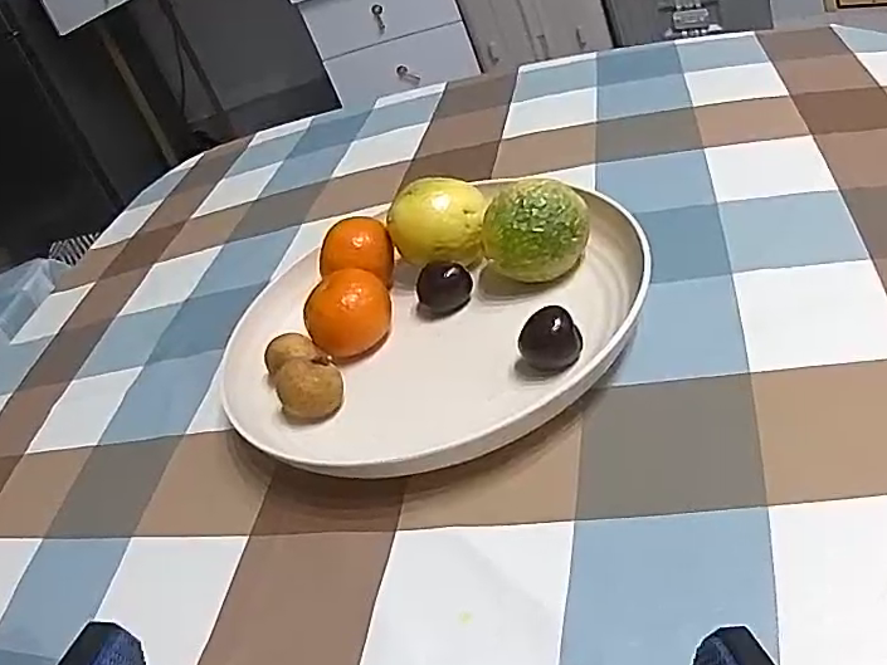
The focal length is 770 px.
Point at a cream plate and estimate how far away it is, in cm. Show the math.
Pixel: (442, 392)
Edges: (222, 396), (643, 300)
Apparent size = √((643 - 222)² + (396 - 300)²) = 432 px
Real size ≈ 19.6 cm
Depth = focal length · real size / apparent size = 770 · 19.6 / 432 = 34.9 cm
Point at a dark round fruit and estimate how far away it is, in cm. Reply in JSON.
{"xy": [554, 342], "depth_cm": 30.9}
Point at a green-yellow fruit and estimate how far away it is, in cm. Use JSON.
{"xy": [434, 216], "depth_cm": 37.0}
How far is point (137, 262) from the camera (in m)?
0.588
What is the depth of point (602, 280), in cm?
35.2
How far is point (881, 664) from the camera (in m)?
0.190
